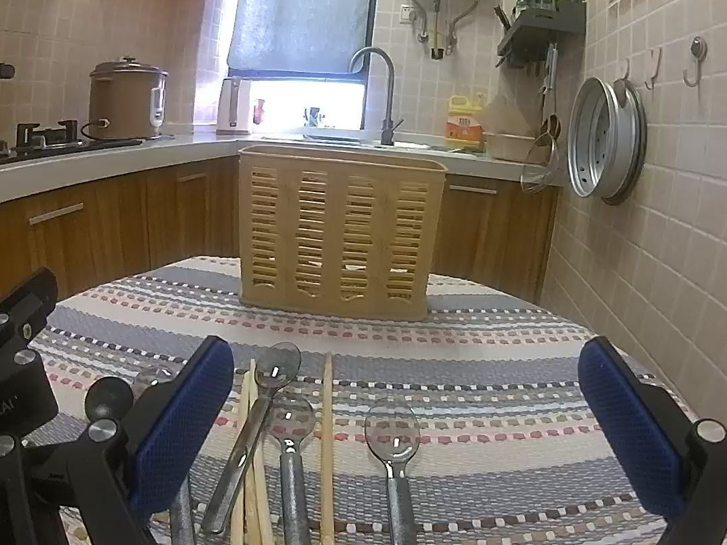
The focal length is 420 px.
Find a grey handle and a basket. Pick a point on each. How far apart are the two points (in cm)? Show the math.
Grey handle: pixel (184, 541), depth ≈ 13.5 cm
Basket: pixel (340, 232), depth ≈ 36.2 cm
Gap in the image plane ≈ 15.3 cm
Depth gap = 36.2 - 13.5 = 22.7 cm
Straight-line distance = √(gap in the image plane² + depth gap²) = √(15.3² + 22.7²) = 27.4 cm
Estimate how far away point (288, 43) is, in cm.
171.6
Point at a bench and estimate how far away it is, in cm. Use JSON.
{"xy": [547, 398], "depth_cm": 29.1}
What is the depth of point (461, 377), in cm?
31.4
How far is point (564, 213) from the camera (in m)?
1.159
